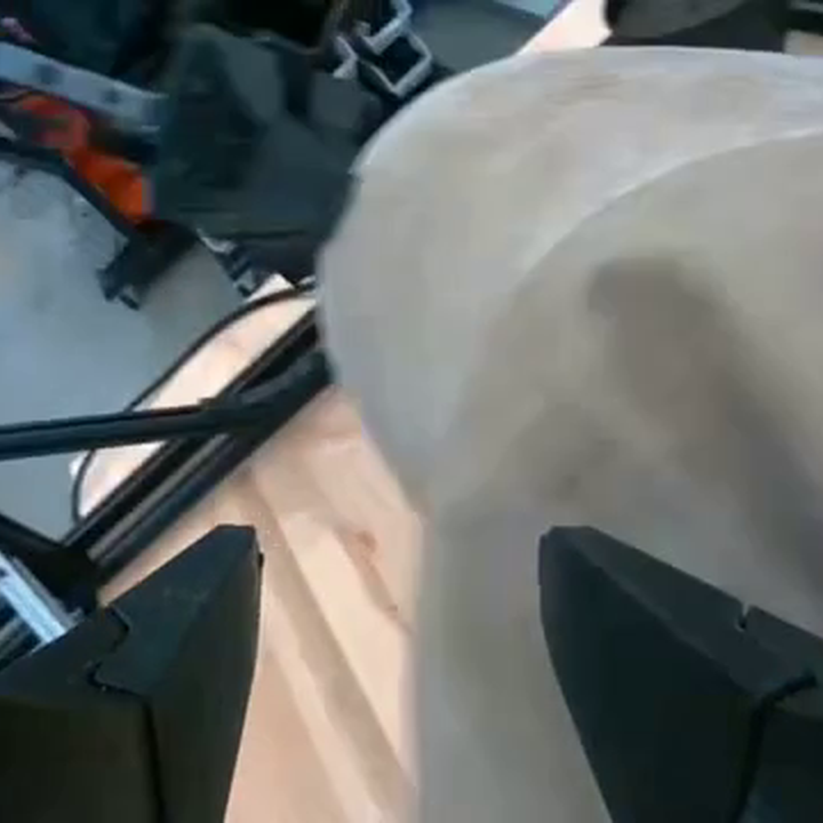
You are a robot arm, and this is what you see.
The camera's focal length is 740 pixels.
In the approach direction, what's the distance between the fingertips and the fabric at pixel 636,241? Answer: The fabric at pixel 636,241 is 2.7 centimetres ahead.
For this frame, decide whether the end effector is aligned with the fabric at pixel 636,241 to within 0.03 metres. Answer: nope
